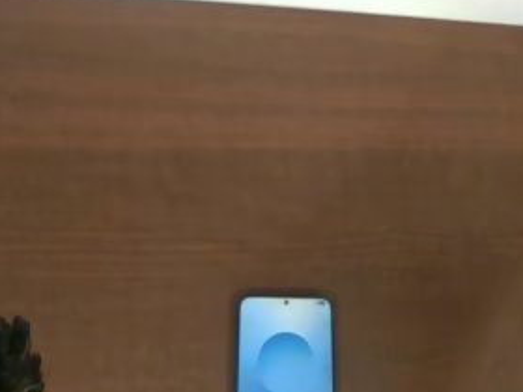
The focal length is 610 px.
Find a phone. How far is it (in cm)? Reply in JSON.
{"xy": [282, 357], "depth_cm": 46.0}
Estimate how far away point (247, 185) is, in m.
0.516
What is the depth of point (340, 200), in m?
0.534
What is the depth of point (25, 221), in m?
0.456
